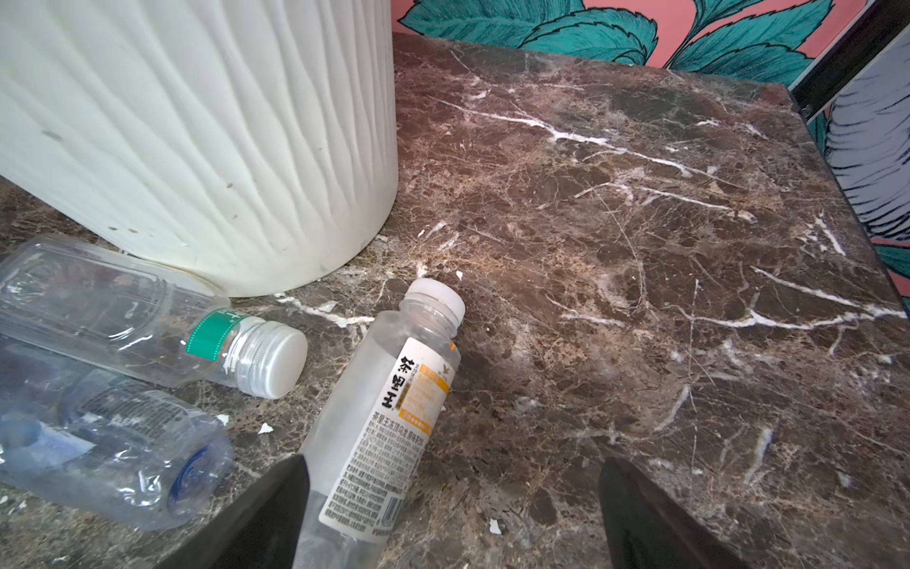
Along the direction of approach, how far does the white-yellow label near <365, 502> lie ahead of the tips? 2.5 centimetres
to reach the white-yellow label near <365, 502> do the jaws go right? no
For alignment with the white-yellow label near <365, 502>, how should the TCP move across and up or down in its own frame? left: 3.6 centimetres, down: 5.1 centimetres
